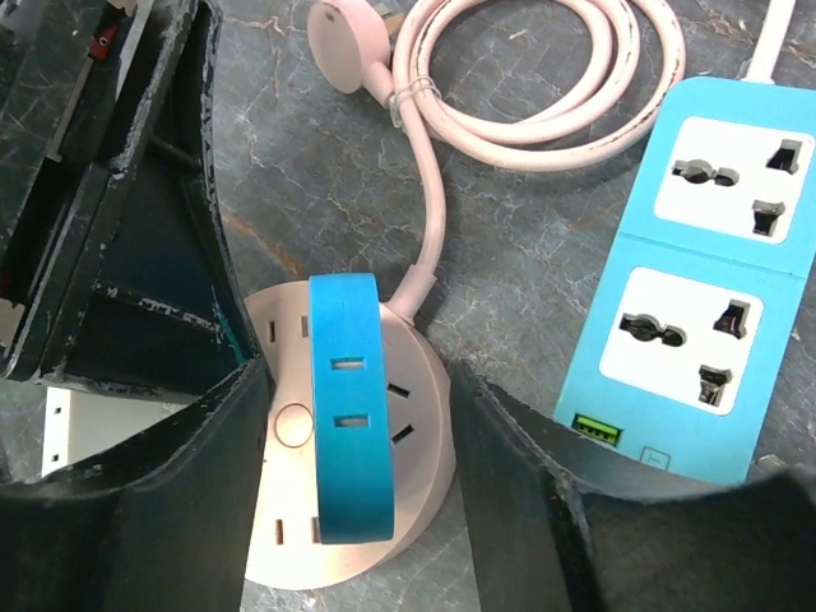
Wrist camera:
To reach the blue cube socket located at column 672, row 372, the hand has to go right.
